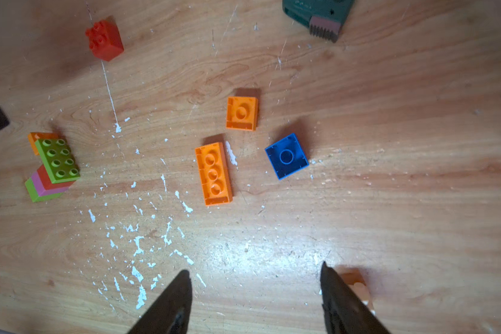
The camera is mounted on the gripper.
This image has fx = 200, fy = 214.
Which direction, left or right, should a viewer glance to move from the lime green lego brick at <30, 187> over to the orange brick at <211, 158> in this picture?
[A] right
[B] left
A
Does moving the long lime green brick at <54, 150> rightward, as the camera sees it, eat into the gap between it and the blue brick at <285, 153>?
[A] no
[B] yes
B
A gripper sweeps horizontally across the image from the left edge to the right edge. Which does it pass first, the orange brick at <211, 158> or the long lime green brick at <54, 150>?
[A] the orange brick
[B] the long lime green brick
B
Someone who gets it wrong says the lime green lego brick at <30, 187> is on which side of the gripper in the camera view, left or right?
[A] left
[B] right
B
